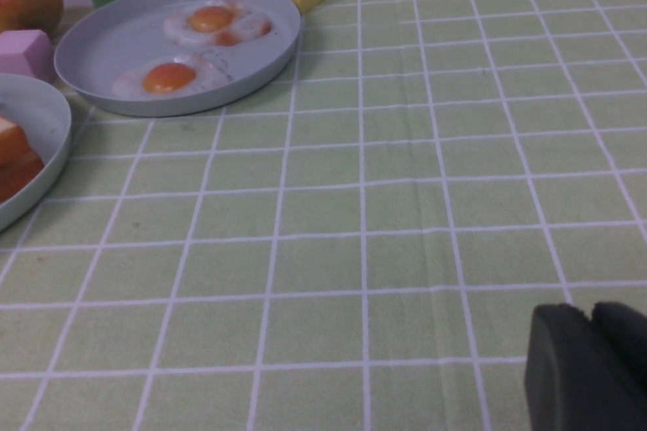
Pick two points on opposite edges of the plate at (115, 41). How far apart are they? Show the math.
Physical span ≈ 18.3 cm
Opposite edges: (58, 74), (301, 24)
Span in the image = √((301 − 58)² + (74 − 24)²) = 248 px
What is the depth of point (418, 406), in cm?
24.7
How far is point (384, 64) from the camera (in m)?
0.444
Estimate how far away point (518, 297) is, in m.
0.282
